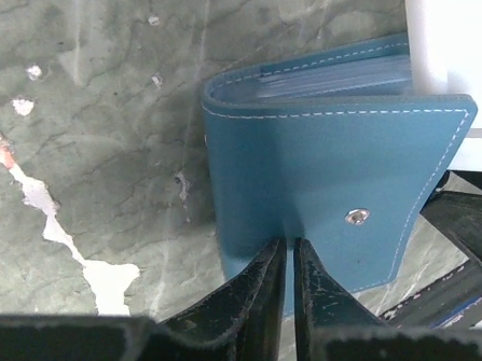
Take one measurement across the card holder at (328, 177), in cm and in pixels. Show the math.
Real size ≈ 7.4 cm
Opposite edges: (213, 184), (455, 153)
Apparent size = sqrt((455 - 213)^2 + (184 - 153)^2) = 244 px
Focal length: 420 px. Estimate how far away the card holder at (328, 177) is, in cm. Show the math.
Depth = focal length * real size / apparent size = 420 * 7.4 / 244 = 12.7 cm
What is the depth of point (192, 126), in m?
0.12
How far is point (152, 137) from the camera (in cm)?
11.7
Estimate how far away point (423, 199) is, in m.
0.15
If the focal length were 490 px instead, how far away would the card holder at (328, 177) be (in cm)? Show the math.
Depth = focal length * real size / apparent size = 490 * 7.4 / 244 = 14.9 cm
